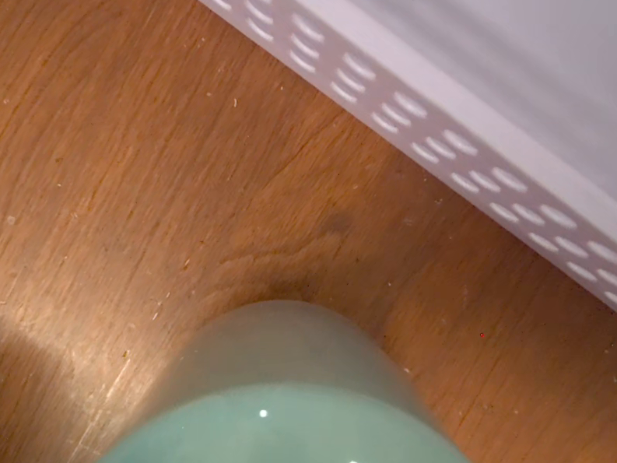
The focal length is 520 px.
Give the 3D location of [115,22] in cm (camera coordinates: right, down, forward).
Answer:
(-6.3, -6.2, 17.1)

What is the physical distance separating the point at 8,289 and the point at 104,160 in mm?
51

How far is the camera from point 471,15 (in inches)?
7.02

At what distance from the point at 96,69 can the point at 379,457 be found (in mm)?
149

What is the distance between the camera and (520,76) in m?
0.18

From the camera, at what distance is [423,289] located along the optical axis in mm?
180

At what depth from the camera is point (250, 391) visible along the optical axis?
7.2cm

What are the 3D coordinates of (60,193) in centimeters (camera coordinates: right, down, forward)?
(-8.2, -1.1, 17.0)

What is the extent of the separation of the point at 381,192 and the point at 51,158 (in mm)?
109

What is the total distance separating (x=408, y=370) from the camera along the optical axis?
18.0 centimetres

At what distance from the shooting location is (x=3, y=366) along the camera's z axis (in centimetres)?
16.9

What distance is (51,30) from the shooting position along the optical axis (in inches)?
6.66

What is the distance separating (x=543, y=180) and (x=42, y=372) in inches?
6.28

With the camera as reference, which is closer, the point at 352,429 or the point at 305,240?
the point at 352,429

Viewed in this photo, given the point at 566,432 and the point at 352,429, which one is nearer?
the point at 352,429

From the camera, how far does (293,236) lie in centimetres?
17.6

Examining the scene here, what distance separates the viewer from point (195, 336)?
0.543 feet

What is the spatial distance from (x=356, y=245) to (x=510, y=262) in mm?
53

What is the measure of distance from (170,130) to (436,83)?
0.335 feet

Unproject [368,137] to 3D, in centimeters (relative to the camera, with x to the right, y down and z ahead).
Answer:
(1.9, -2.9, 17.8)

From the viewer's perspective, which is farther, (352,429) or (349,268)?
(349,268)
